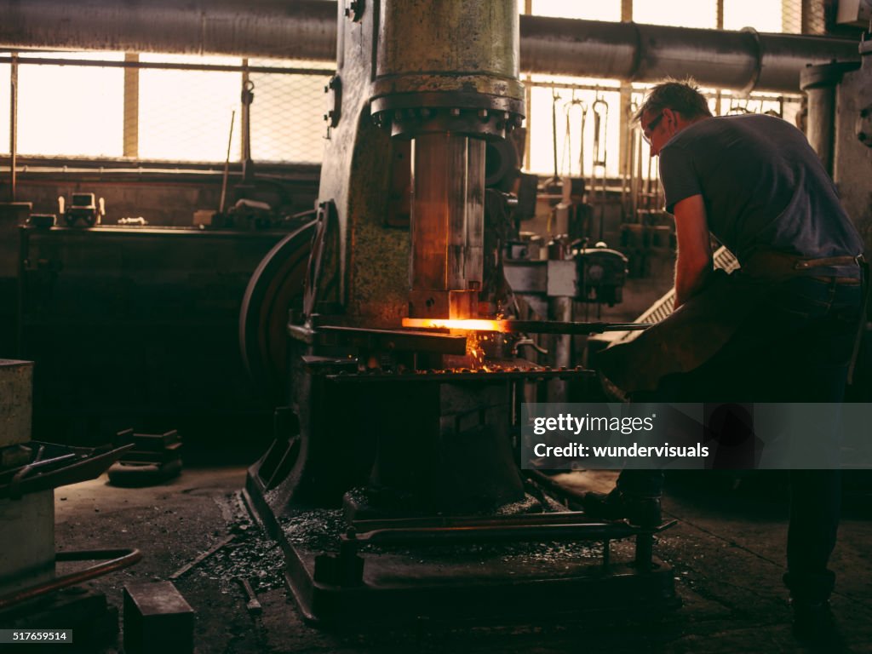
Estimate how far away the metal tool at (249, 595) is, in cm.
258.8
